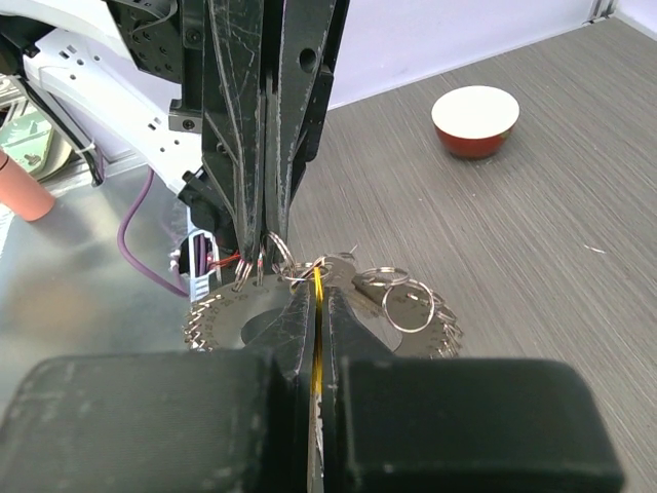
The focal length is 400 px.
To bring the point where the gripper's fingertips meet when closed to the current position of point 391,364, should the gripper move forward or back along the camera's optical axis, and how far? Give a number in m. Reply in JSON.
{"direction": "back", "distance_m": 0.115}

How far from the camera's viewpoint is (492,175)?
0.564 metres

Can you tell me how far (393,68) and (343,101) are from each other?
0.365 feet

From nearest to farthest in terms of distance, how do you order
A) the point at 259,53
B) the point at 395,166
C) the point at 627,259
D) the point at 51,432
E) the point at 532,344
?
the point at 51,432, the point at 259,53, the point at 532,344, the point at 627,259, the point at 395,166

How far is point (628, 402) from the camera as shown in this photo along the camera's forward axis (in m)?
0.374

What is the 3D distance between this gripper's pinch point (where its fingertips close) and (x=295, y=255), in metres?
0.407

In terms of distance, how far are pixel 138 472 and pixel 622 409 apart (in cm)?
46.8

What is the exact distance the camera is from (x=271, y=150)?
157mm

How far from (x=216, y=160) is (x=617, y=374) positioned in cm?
42.3

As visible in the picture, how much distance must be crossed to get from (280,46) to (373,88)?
0.655 m

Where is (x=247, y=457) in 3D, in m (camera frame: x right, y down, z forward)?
(-0.007, 0.018, 0.034)

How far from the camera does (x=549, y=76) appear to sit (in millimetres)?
661

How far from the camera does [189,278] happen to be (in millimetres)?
567

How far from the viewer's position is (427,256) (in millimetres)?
510

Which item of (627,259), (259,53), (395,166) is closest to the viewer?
(259,53)

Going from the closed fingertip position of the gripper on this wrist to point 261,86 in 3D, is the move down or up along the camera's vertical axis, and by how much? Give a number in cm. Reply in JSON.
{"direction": "up", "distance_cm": 8.0}

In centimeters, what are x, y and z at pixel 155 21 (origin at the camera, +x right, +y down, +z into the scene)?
(-11.4, -14.6, 25.9)

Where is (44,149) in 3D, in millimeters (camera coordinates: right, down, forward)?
(-559, -189, 779)

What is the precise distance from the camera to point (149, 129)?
1.444 feet

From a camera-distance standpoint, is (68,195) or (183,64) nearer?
(183,64)

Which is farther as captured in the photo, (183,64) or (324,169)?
(324,169)

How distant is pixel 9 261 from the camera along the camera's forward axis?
659mm

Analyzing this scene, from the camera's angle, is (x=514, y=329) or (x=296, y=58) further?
(x=514, y=329)

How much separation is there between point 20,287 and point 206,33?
64.6 centimetres

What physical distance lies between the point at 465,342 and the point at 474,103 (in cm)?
35.0

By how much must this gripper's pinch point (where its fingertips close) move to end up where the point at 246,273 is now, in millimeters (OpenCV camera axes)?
(-31, -7, 15)

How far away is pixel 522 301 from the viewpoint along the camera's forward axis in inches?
17.76
